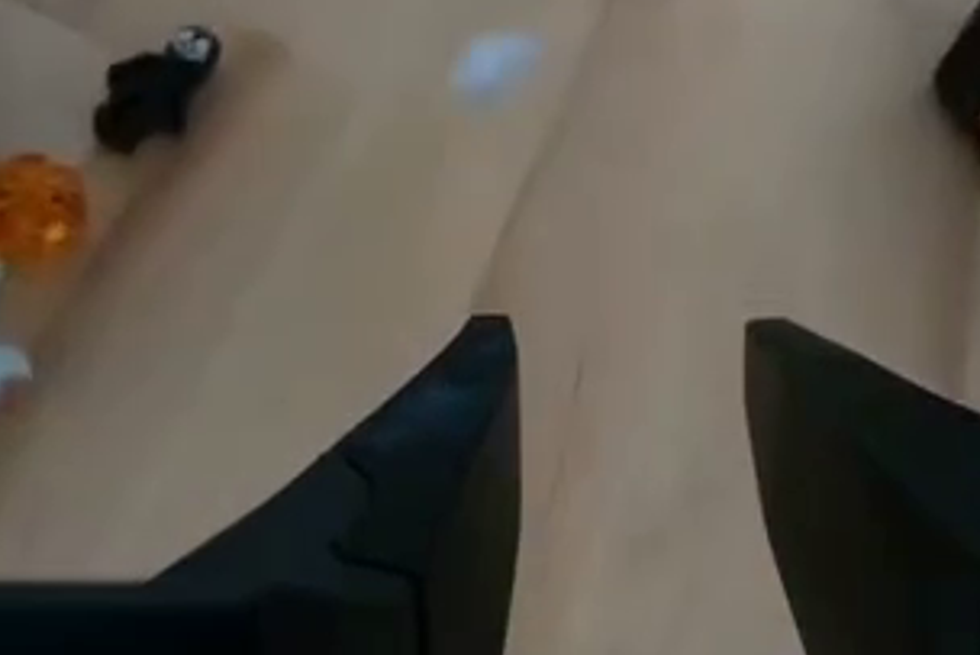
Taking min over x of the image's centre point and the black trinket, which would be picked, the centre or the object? The object
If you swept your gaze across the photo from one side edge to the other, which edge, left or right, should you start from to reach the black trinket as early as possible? Left
